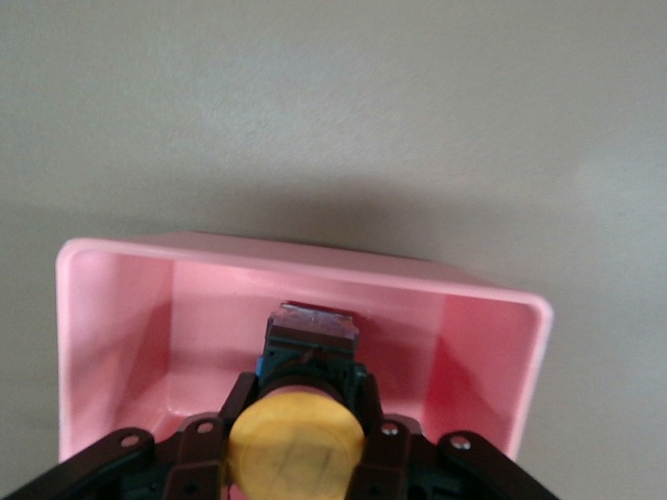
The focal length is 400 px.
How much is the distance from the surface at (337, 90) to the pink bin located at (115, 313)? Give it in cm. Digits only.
12.3
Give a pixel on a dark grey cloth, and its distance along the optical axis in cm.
dark grey cloth not found
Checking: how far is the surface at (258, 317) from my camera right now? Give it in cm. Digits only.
18.9
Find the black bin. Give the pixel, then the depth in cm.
not in view
